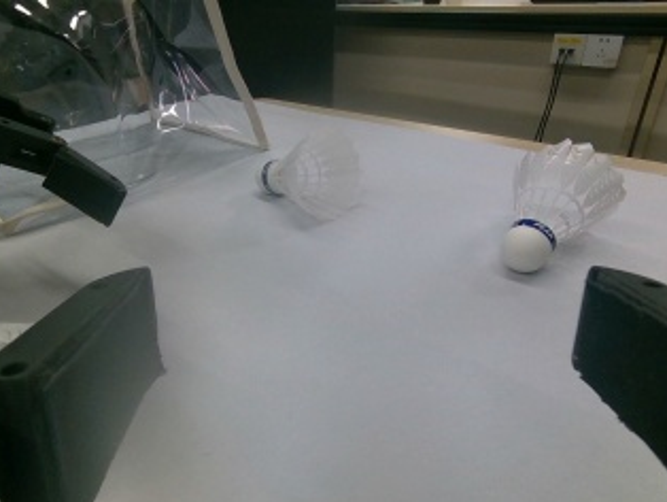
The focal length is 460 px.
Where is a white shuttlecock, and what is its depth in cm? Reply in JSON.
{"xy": [568, 181], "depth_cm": 25.7}
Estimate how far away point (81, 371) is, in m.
0.065
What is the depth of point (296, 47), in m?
1.321
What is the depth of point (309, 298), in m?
0.241
